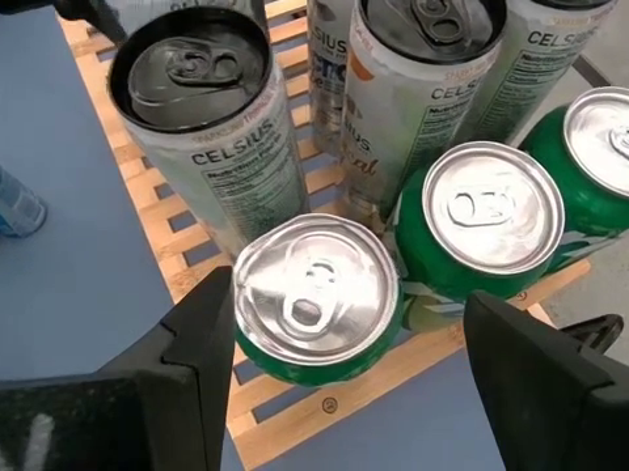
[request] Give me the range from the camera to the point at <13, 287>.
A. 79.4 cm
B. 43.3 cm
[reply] B
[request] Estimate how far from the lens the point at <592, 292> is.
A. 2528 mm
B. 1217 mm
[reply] B
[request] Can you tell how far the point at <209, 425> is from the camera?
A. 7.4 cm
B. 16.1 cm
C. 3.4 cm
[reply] A
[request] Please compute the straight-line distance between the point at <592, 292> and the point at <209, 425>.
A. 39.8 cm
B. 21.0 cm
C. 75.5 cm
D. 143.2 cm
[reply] D
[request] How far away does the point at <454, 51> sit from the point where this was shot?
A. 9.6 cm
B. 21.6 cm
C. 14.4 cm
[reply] C
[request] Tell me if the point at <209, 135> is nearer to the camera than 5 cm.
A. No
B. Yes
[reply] A
